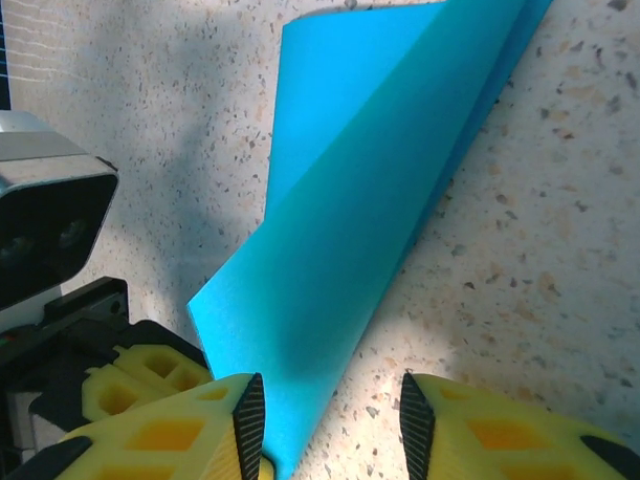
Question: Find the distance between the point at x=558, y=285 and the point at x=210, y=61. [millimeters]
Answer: About 151 millimeters, straight-line.

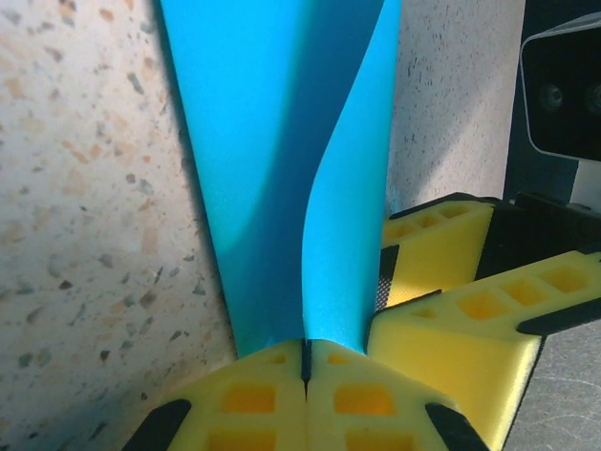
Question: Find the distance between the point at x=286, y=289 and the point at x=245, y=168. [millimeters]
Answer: About 31 millimeters, straight-line.

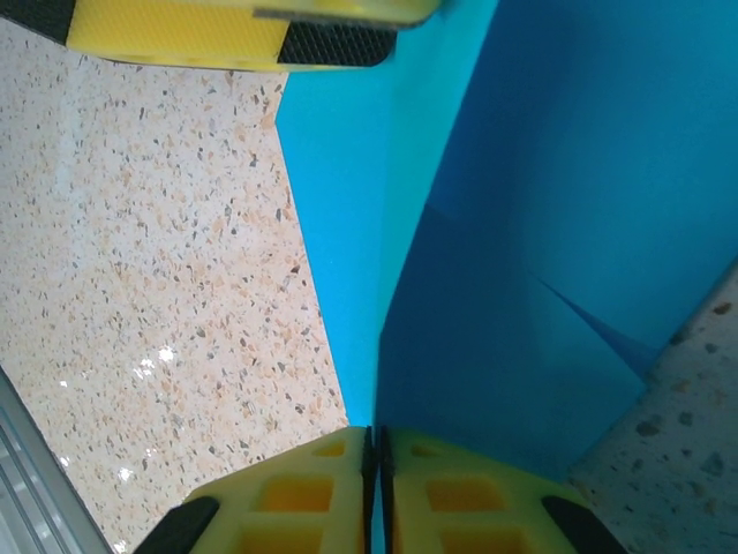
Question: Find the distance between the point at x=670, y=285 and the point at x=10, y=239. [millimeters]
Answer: About 291 millimeters, straight-line.

